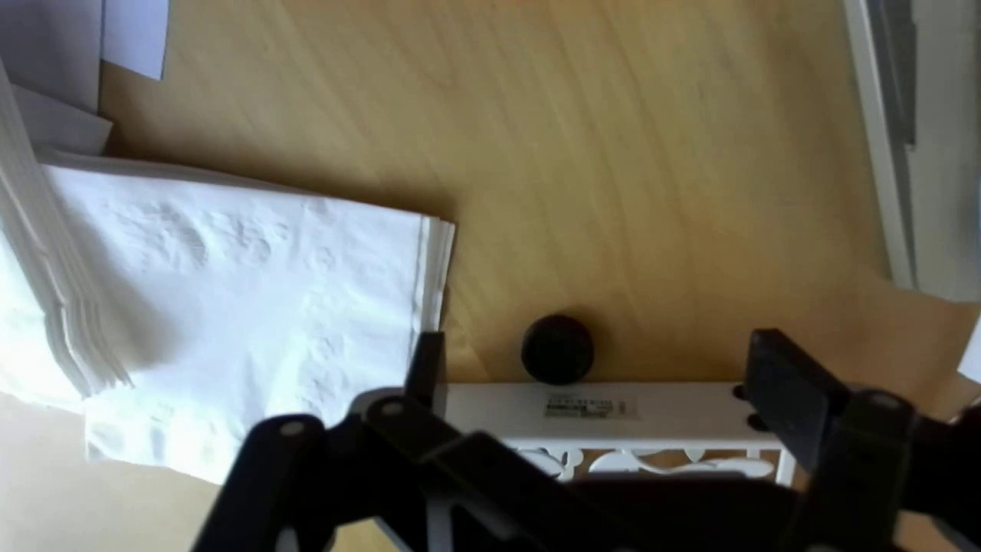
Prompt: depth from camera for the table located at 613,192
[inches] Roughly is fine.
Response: 8

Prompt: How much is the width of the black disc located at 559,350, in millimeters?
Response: 31

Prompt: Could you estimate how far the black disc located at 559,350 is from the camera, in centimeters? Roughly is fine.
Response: 24

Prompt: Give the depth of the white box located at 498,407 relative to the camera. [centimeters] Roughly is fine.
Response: 24

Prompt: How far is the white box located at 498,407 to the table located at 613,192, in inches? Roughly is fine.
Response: 4

